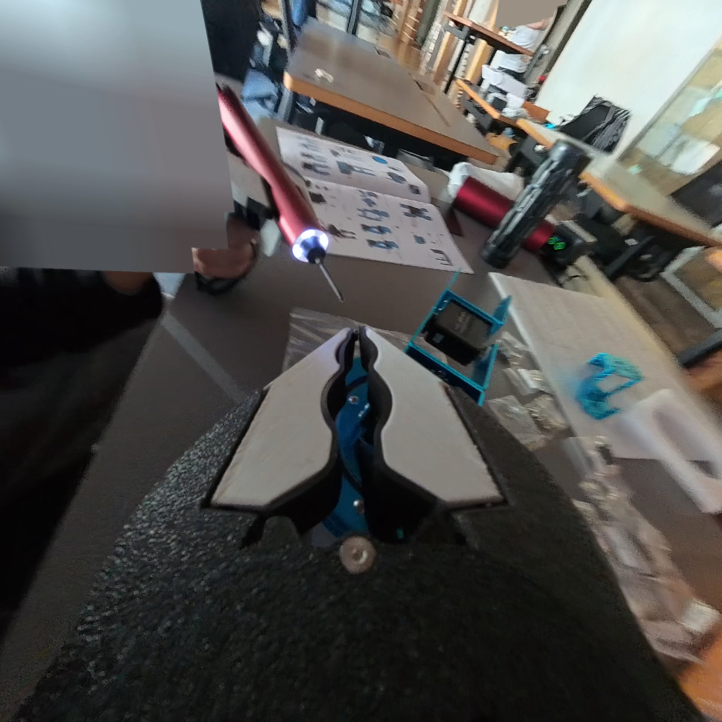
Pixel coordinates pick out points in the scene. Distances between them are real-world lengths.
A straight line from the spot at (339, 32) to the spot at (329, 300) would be 2.414 metres long.
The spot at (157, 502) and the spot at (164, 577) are 0.016 metres apart.
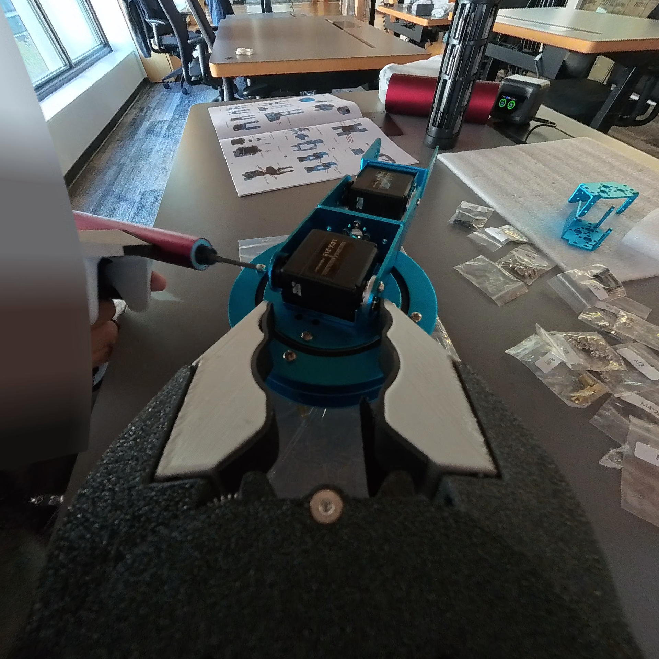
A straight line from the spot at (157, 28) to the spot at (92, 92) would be 1.372 metres long.
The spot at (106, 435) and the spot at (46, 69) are 3.853 metres apart.
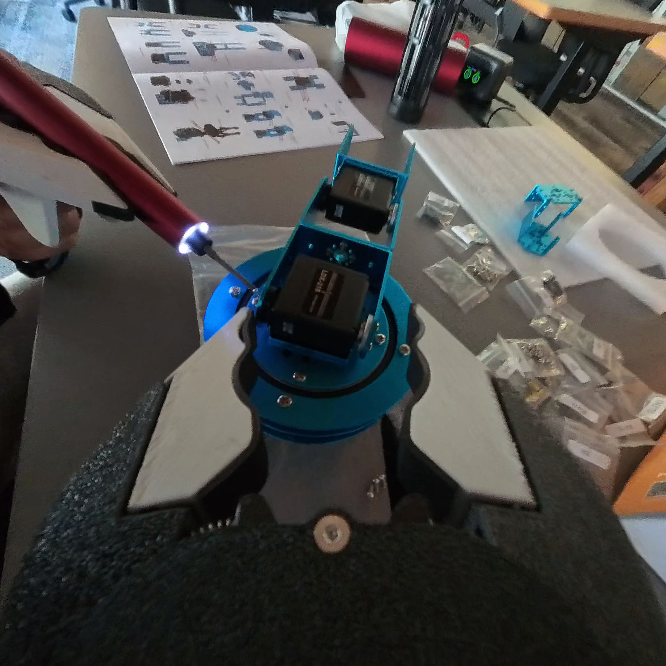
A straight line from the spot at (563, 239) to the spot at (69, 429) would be 0.508 metres long.
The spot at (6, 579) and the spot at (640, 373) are 0.476 metres apart.
